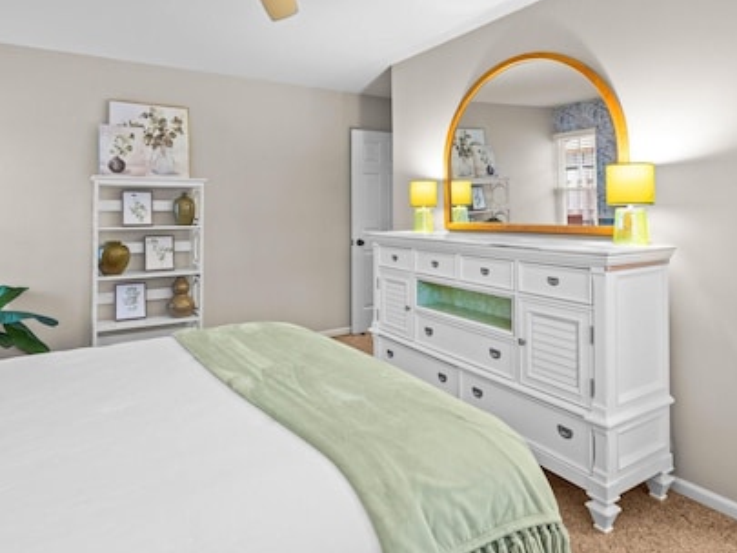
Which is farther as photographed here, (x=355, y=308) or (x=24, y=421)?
(x=355, y=308)

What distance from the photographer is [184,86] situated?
4034 mm

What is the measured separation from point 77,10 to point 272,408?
8.88 feet

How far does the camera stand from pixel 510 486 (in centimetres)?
125

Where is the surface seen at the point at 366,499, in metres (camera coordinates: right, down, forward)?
(-0.01, 0.46, 1.11)

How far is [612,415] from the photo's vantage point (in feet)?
7.19

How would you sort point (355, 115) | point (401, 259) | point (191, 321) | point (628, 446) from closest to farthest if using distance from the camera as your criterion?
point (628, 446), point (401, 259), point (191, 321), point (355, 115)

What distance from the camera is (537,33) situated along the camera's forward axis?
289cm

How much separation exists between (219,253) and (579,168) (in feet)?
9.54

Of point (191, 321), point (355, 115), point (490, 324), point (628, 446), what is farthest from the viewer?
point (355, 115)

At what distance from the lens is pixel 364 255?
5114mm

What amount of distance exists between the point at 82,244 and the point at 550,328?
3.30 metres

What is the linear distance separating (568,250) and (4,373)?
87.7 inches

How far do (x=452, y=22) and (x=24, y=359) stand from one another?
9.67 feet

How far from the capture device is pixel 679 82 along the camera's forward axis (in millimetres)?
2335

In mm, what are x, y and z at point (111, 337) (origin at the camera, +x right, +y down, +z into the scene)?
(-1976, 457, 3882)

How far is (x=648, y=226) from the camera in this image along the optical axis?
98.7 inches

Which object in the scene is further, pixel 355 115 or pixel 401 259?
pixel 355 115

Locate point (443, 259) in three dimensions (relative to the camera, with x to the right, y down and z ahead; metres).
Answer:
(0.41, -0.11, 2.97)

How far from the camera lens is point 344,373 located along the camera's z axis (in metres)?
1.75

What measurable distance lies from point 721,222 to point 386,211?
10.7ft

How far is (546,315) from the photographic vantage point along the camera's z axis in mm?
2392

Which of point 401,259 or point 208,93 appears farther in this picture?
point 208,93
